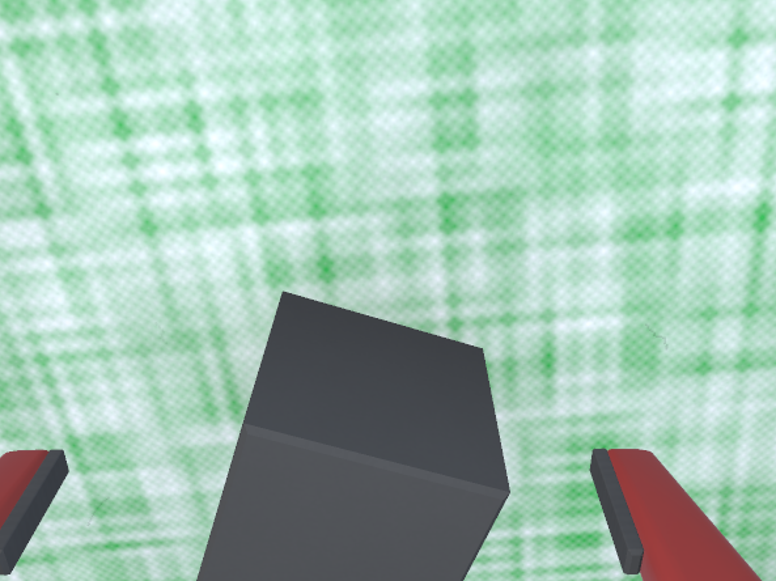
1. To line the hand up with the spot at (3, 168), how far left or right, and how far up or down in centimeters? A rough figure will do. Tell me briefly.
Correction is 6 cm to the left and 3 cm up.
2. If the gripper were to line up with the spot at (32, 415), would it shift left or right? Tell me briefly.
Left, no doubt.
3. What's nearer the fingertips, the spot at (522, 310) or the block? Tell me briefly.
Go with the block.
